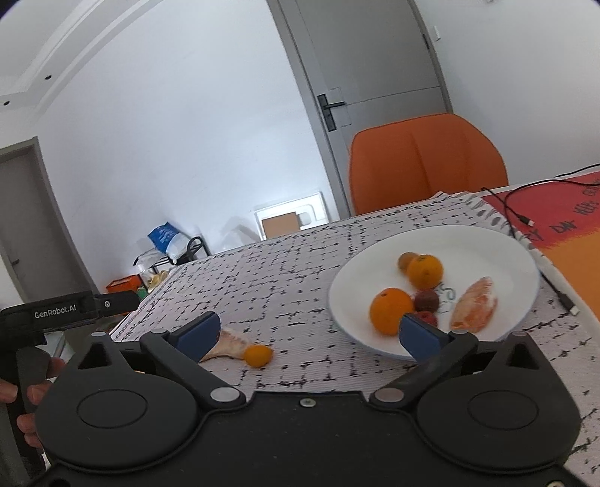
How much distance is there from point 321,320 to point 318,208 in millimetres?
1506

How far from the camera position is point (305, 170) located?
5.566ft

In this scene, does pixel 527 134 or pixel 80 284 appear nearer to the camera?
pixel 527 134

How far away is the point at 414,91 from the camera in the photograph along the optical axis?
1.400 meters

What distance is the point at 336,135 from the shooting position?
157.5 centimetres

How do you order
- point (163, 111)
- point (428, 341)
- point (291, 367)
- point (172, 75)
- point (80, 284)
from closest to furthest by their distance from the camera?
point (428, 341)
point (291, 367)
point (172, 75)
point (163, 111)
point (80, 284)

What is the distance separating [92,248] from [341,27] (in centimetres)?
281.8

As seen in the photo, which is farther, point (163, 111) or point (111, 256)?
point (111, 256)

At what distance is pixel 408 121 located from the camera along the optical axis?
29.51 inches

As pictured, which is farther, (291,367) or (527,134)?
(527,134)

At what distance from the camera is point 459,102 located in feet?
4.152

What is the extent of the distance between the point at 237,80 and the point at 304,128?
538 mm

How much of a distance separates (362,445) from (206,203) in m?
1.998

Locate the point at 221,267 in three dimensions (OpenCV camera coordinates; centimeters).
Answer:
(-16.9, 3.9, 52.8)

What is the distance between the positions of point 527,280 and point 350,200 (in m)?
1.583

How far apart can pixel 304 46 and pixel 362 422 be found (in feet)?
5.907

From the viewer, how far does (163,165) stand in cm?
177.8

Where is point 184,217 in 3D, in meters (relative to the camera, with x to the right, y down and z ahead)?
(-0.918, -0.222, 1.935)

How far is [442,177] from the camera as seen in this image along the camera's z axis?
0.720 meters

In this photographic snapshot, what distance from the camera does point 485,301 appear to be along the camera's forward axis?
0.197m

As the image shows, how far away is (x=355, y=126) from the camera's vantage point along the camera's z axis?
153.6 cm

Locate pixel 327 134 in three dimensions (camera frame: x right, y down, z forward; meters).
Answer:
(0.113, -0.675, 1.579)

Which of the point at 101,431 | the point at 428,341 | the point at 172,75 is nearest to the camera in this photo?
the point at 101,431
